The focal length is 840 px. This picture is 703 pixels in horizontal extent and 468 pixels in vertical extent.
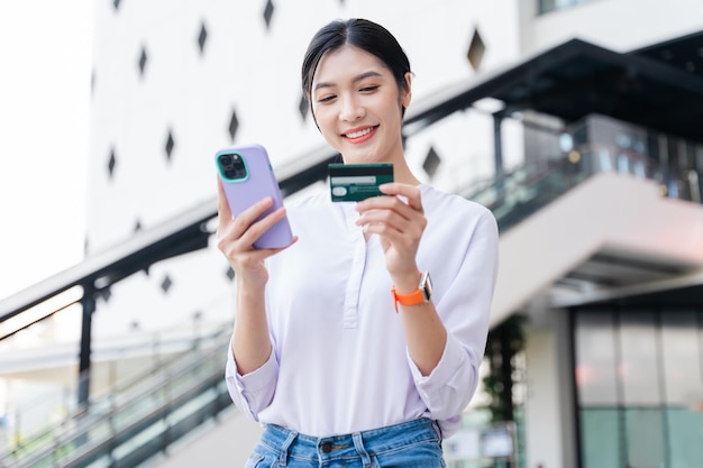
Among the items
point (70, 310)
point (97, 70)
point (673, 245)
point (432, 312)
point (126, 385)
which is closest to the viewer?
point (432, 312)

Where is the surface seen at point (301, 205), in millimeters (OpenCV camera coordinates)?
(-91, -51, 1525)

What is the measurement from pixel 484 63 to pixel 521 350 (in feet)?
15.5

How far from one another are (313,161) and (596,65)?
341 inches

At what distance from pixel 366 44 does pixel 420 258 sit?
377mm

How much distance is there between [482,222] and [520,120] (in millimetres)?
12222

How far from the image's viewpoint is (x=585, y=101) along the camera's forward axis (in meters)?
14.3

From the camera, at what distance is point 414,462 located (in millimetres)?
1275

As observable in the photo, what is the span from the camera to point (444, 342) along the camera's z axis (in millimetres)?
1241

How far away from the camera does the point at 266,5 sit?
650 inches

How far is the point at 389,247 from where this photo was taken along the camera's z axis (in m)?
1.22

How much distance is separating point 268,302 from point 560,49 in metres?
9.68

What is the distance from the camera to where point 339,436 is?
1.29m

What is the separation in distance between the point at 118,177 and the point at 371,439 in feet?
59.3

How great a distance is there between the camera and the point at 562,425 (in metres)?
13.8

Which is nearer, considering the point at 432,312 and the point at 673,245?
the point at 432,312

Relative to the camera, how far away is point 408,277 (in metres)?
1.19

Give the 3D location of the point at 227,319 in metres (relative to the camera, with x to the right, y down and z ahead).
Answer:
(-1.01, 0.70, 6.81)

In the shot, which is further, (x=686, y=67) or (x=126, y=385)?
(x=686, y=67)

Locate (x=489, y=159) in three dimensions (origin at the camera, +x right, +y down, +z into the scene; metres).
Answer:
(1.75, -0.94, 10.62)

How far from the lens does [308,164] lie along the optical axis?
4.72 metres

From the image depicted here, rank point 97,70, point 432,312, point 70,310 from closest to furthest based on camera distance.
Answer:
point 432,312 → point 70,310 → point 97,70
